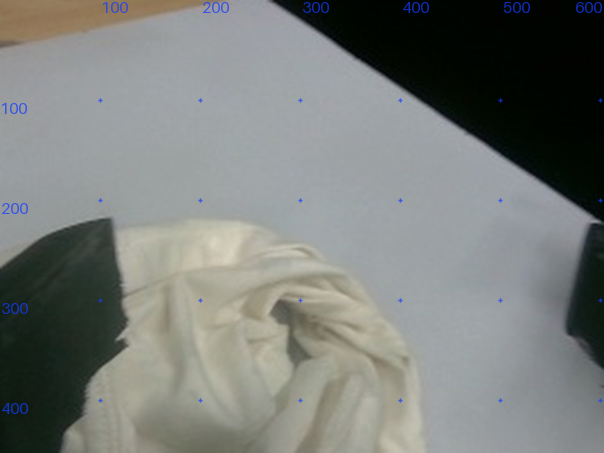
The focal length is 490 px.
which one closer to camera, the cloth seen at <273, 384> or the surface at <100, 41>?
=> cloth seen at <273, 384>
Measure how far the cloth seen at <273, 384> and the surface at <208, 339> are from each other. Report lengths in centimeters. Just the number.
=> 3.1
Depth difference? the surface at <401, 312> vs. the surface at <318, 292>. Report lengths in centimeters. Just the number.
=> 5.6
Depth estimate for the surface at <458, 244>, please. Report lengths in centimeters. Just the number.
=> 32.9
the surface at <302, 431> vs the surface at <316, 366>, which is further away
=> surface at <316, 366>
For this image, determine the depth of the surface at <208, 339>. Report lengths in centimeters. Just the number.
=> 17.7
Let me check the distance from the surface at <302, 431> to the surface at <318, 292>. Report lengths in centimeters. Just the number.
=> 6.6
